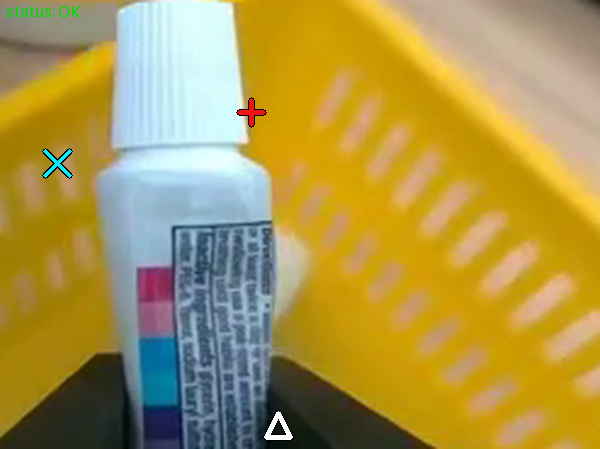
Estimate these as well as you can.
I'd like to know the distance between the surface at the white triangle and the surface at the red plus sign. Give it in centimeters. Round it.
~8 cm

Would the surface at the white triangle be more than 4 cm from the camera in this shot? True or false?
True

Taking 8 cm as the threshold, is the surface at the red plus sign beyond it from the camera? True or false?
True

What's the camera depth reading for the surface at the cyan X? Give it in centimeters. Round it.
~13 cm

